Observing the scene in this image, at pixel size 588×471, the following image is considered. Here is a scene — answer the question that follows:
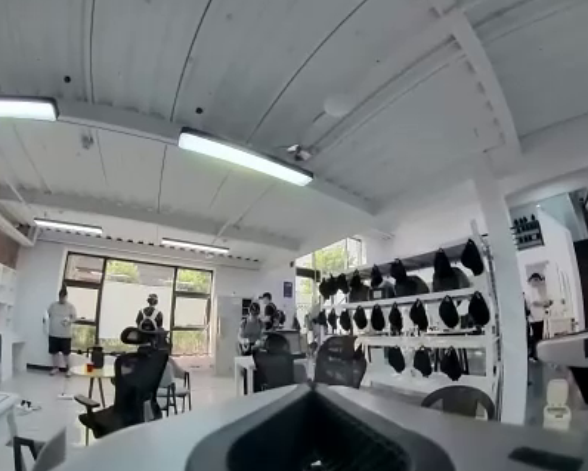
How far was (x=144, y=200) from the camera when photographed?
115.87 inches

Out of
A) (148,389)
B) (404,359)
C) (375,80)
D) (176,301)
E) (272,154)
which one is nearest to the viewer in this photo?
(148,389)

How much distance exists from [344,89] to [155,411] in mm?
2822

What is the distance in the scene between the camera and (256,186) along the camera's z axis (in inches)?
111.03

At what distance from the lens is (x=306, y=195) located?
2.998 m

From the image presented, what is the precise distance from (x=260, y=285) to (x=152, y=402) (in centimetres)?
391.4

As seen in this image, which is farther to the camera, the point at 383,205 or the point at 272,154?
the point at 383,205

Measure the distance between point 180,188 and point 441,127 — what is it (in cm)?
298.4

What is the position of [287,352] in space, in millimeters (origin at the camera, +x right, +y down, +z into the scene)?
(-59, 892, 1555)

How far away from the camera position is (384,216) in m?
2.958

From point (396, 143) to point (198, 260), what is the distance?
13.662 feet

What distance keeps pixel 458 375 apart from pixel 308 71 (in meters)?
2.519

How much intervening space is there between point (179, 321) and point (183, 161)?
3.279 metres

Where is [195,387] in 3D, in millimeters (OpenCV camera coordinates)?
(-1766, 2567, 3140)

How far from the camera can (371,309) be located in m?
2.246

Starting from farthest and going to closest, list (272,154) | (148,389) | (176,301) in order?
(176,301)
(272,154)
(148,389)

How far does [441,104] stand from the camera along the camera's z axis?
1.557 meters

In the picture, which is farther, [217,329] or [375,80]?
[217,329]

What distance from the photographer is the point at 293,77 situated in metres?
1.522

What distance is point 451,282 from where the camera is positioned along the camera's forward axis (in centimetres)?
161.1

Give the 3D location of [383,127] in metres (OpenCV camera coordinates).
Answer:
(0.790, -1.005, 1.900)

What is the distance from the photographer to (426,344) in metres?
1.560

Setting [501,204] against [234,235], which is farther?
[234,235]
